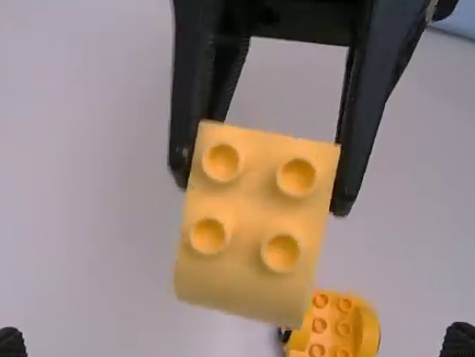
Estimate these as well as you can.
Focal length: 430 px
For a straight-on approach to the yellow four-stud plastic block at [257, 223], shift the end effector 0.2 inches right and 1.0 inches up.
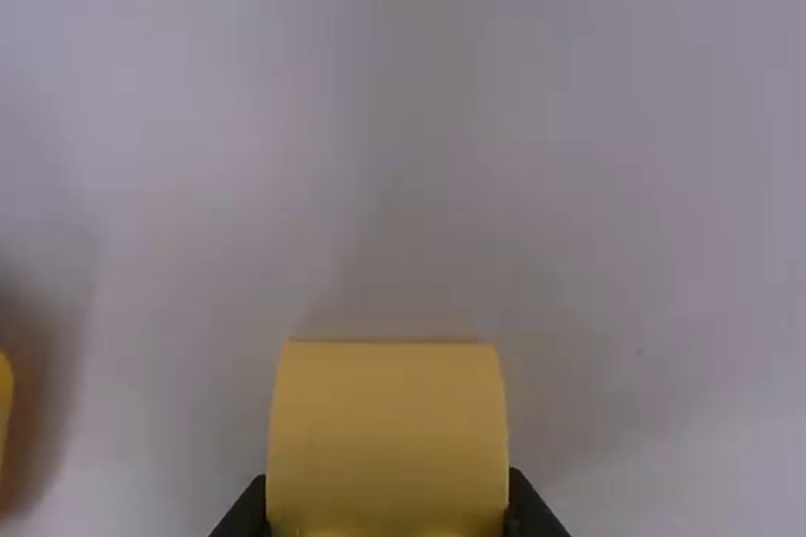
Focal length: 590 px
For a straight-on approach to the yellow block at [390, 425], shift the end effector 0.0 inches right and 0.9 inches up.
